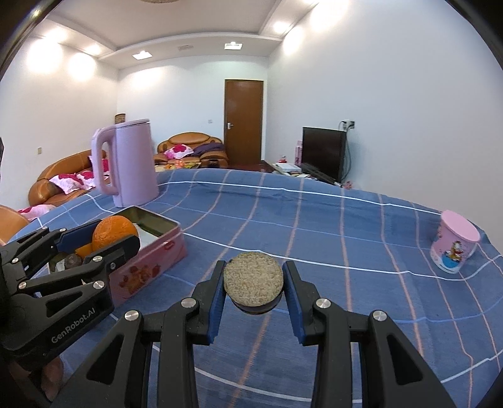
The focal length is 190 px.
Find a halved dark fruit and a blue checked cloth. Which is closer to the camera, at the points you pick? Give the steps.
Halved dark fruit: at (253, 281), depth ≈ 9.9 cm
Blue checked cloth: at (314, 226), depth ≈ 34.6 cm
Comparison: 9.9 < 34.6
Closer to the camera: halved dark fruit
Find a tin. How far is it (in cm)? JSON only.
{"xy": [147, 263], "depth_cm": 20.3}
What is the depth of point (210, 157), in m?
3.184
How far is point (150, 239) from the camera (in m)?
0.292
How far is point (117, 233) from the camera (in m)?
0.129
